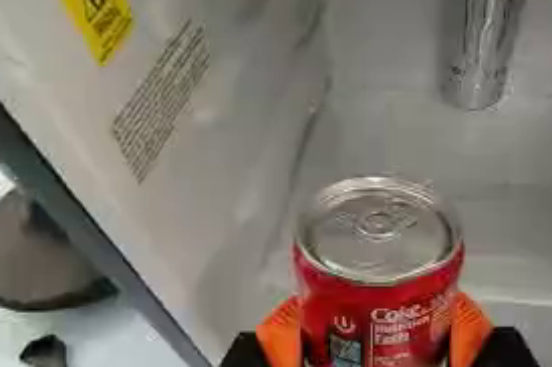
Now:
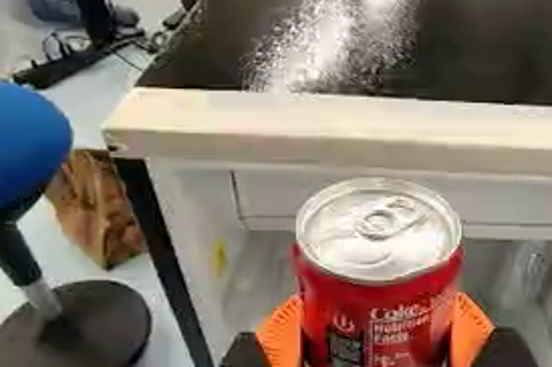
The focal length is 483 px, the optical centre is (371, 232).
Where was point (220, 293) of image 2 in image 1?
[102, 99]
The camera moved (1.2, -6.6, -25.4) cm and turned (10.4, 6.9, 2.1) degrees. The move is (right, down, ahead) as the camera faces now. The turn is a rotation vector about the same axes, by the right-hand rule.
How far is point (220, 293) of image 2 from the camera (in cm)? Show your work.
Match in image 1: (102, 99)
Lens distortion: small
With the camera's turn undone = (102, 99) rotated by (-10.4, -6.9, -2.1) degrees = (27, 195)
Disparity in x = 27 - 220 = -193 px
Pixels from centre = 27 - 371 = -344 px
Depth = (focal length * move right - pixels from centre * move ahead) / disparity = (483 * 1.2 - (-344) * (-25.4)) / (-193) = (579.6 - 8737.6) / (-193) = -8158 / (-193) = 42.3 cm
